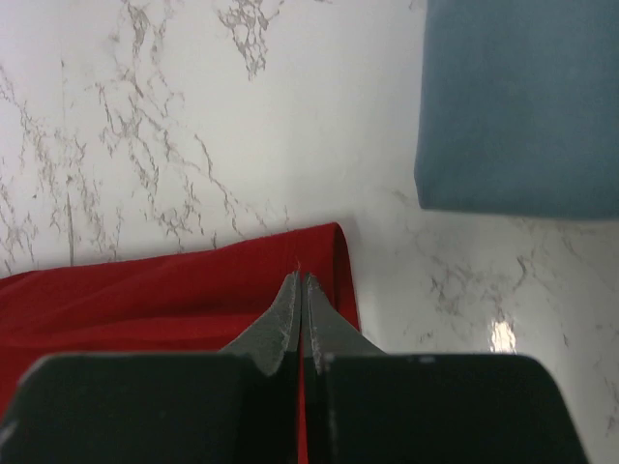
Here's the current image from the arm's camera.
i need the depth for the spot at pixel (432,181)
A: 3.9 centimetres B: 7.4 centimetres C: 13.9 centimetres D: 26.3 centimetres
C
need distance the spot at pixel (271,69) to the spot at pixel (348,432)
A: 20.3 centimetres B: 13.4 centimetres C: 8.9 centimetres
A
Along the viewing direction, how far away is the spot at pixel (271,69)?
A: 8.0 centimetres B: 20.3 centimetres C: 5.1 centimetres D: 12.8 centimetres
B
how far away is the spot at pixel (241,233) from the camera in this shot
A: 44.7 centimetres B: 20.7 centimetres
B
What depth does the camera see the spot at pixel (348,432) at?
3.1 centimetres
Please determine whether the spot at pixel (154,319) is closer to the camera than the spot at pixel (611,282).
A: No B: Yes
A
